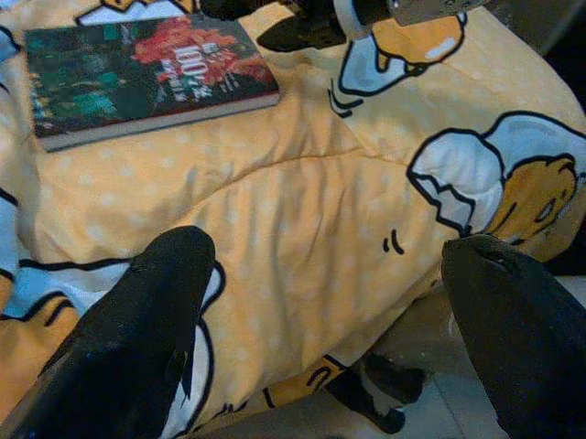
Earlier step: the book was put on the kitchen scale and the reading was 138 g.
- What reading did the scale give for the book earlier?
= The scale read 138 g.
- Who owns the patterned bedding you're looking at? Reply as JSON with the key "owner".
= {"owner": "can't tell from the photo"}
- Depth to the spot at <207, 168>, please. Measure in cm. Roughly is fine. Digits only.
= 30
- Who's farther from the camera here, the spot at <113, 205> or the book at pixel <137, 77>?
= book at pixel <137, 77>
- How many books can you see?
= Just one
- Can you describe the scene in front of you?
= I'm looking down at soft yellow-orange bedding with pale dots and cartoon egg characters drawn in thick black outlines. A paperback with a dark green and red cover lies on it near the top left, and part of a dark mechanical device shows at the top edge. My two dark gripper fingers reach in from the lower corners, and a bit of pale floor shows at the bottom right.
